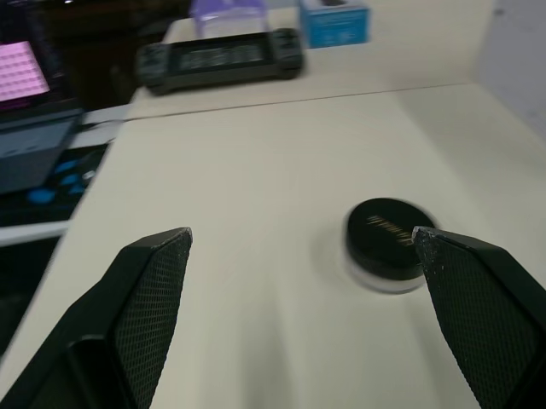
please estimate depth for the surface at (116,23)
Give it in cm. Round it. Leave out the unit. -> 77
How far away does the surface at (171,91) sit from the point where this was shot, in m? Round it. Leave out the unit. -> 0.39
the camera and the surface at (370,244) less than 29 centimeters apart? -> yes
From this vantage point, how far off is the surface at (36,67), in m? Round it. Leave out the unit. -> 0.63
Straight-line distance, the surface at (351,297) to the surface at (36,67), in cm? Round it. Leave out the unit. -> 74
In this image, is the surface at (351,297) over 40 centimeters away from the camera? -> no
